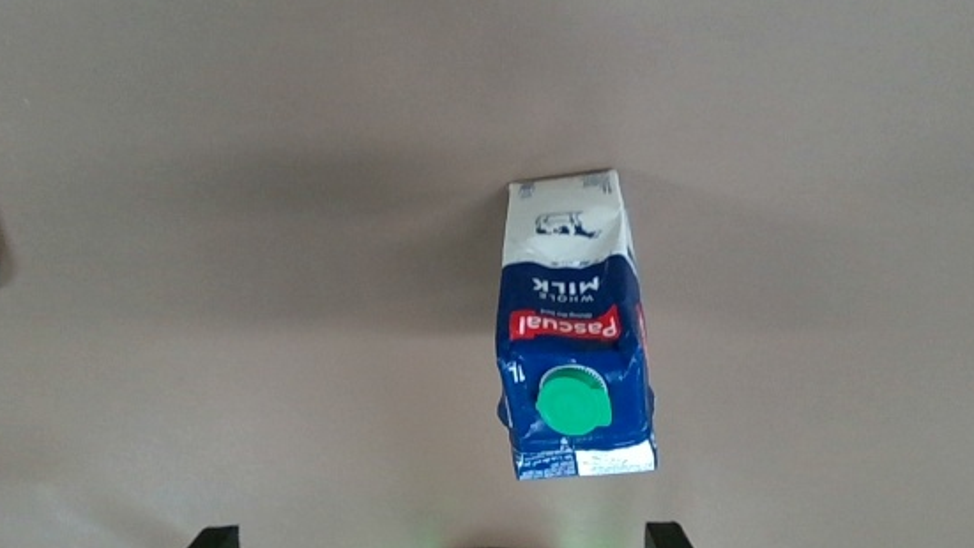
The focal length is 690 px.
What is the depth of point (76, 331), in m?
0.57
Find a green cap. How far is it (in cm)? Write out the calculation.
Position in the image: (573, 402)
Edge pixels: (561, 366), (583, 433)
Apparent span = √((583 - 561)² + (433 - 366)²) = 71 px
Actual span ≈ 3.3 cm
Distance = focal length × actual span / apparent span = 690 × 3.3 / 71 = 32.1 cm
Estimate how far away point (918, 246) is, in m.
0.48
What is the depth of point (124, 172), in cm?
49.1
